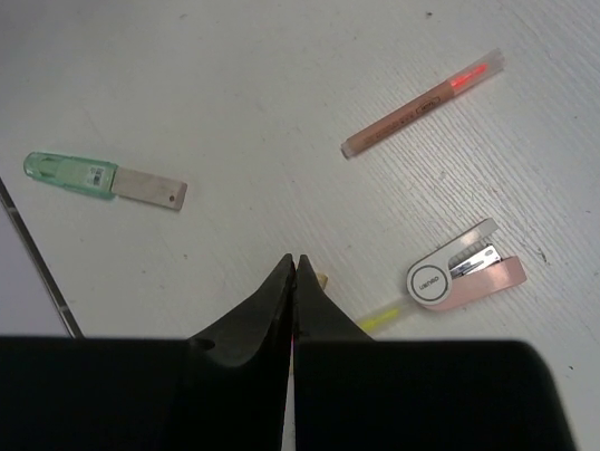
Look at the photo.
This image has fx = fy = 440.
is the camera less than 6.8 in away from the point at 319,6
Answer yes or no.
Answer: no
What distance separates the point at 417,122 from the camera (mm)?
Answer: 290
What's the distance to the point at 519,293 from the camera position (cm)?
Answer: 26.4
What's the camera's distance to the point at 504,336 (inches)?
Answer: 10.4
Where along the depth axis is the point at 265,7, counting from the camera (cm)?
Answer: 32.6
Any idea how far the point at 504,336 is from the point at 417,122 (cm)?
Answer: 14.7
